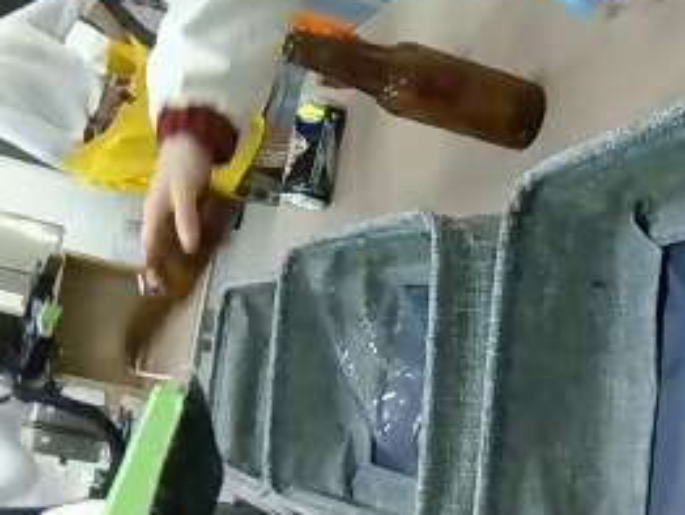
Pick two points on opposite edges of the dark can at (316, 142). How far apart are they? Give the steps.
Physical size ≈ 13.5 cm
Endpoints: (304, 208), (325, 100)
Size in pixels = sqrt((325 - 304)^2 + (208 - 100)^2) = 110 px
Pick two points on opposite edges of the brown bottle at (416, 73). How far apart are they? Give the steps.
Physical size ≈ 5.0 cm
Endpoints: (404, 115), (424, 47)
Size in pixels = sqrt((424 - 404)^2 + (115 - 47)^2) = 71 px
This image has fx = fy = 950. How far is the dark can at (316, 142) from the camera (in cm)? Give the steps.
Depth = focal length * physical size / size in pixels = 950 * 13.5 / 110 = 116.6 cm
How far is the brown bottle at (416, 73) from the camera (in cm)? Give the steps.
Depth = focal length * physical size / size in pixels = 950 * 5.0 / 71 = 66.9 cm
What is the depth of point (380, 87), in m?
0.662
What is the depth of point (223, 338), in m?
1.109
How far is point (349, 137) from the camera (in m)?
1.096
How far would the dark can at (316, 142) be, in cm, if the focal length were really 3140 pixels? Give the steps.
Depth = focal length * physical size / size in pixels = 3140 * 13.5 / 110 = 385.4 cm
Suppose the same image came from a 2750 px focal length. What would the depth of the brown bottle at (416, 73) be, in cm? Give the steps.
Depth = focal length * physical size / size in pixels = 2750 * 5.0 / 71 = 193.7 cm
